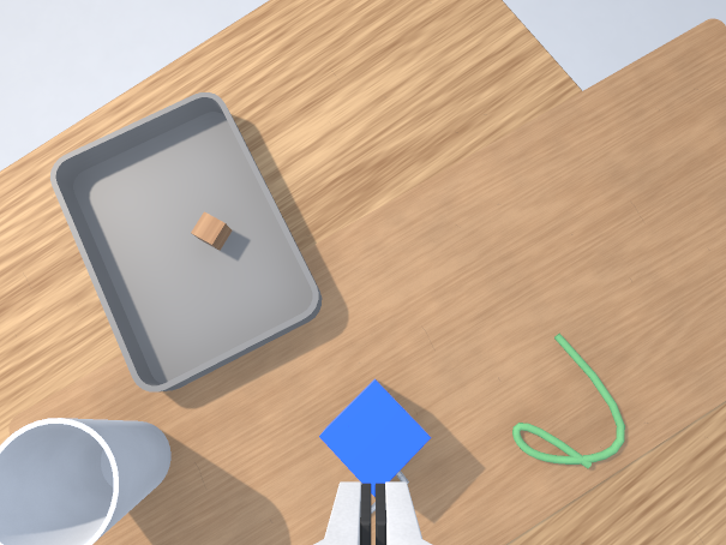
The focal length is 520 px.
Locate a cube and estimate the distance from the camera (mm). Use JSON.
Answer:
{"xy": [375, 436], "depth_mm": 345}

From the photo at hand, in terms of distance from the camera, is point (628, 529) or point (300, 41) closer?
point (628, 529)

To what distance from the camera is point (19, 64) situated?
4.425 ft

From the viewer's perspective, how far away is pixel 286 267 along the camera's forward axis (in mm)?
417

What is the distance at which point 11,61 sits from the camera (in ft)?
4.43

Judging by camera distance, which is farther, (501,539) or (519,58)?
(519,58)

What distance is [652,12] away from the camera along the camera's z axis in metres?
1.35

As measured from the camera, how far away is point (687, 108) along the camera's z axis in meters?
0.44

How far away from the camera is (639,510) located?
385mm

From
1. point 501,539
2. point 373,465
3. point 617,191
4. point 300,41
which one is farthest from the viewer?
point 300,41

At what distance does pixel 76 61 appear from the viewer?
4.420ft

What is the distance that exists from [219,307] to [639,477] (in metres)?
0.34

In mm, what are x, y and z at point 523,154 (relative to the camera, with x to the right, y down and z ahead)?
(134, -99, 435)

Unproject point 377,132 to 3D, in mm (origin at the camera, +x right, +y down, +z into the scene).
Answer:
(12, -119, 443)

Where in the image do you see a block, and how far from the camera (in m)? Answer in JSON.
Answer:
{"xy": [211, 231], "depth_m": 0.402}

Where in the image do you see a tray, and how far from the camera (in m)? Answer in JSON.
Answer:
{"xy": [156, 256], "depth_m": 0.421}

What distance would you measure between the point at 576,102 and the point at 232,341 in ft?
1.14

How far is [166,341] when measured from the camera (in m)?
0.41

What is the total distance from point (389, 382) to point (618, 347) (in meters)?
0.18

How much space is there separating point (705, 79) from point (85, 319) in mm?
552

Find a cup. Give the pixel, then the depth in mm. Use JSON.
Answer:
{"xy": [69, 483], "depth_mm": 355}
